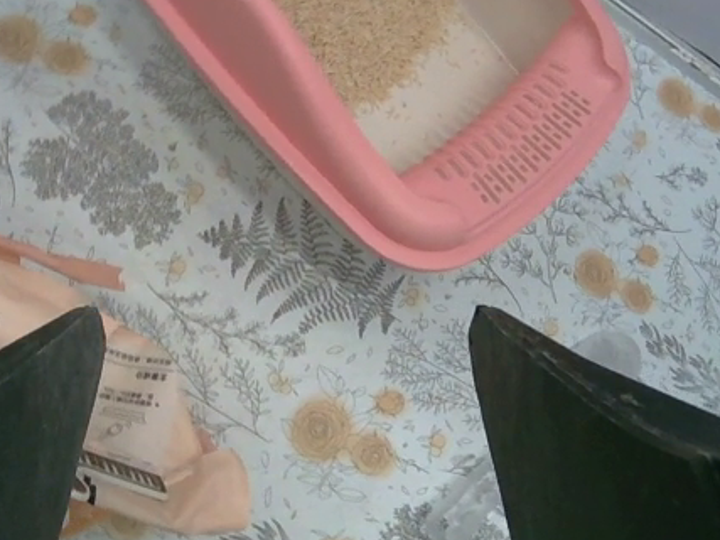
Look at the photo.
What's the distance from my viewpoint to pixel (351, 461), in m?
0.476 m
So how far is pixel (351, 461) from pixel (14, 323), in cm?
25.9 cm
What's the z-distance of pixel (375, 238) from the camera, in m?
0.427 m
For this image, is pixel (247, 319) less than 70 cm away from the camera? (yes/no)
Yes
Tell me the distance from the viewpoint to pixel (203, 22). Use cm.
40.7 cm
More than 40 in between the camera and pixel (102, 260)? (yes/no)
No
